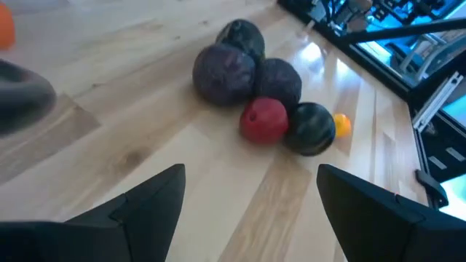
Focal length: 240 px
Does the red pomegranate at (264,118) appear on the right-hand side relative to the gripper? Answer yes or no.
yes
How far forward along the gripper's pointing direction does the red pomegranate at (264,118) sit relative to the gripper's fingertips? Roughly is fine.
approx. 11 centimetres
